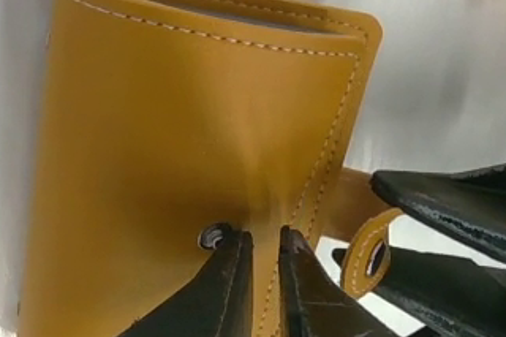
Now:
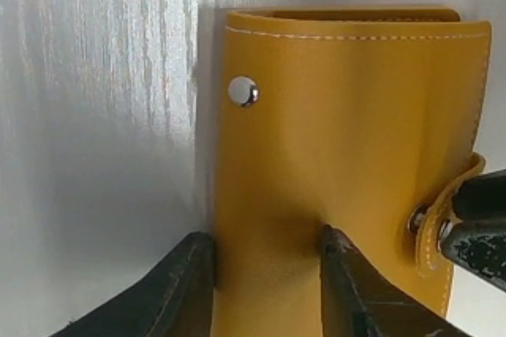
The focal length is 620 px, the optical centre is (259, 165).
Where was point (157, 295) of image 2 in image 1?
on the gripper
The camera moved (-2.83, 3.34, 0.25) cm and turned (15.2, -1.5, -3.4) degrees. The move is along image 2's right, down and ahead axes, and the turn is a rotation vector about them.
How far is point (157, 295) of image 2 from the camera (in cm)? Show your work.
Same point in image 1: it moves with the camera, so can't triangulate
Depth ~ 10.0 cm
